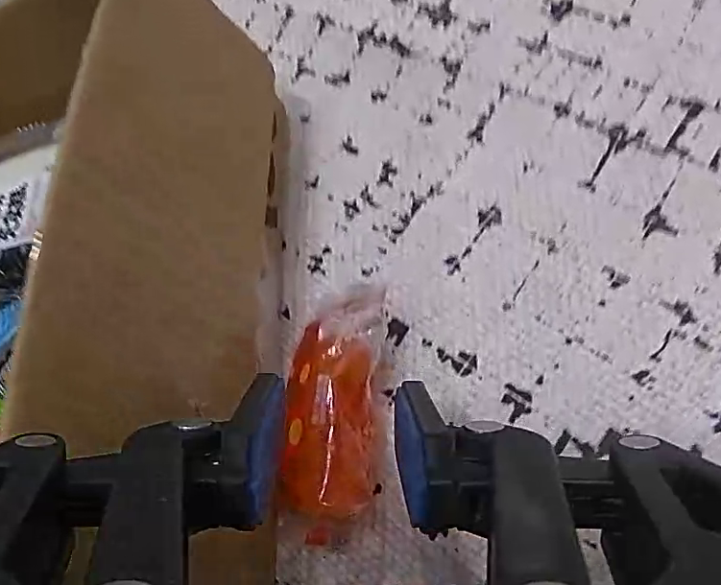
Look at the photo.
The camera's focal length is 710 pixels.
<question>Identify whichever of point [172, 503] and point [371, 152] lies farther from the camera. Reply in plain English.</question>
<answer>Point [371, 152], I'd say.</answer>
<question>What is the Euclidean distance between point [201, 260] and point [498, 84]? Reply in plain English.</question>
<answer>I'd say 11.1 centimetres.</answer>
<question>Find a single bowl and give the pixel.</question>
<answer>I'd need a view that shows the single bowl, and this one doesn't.</answer>
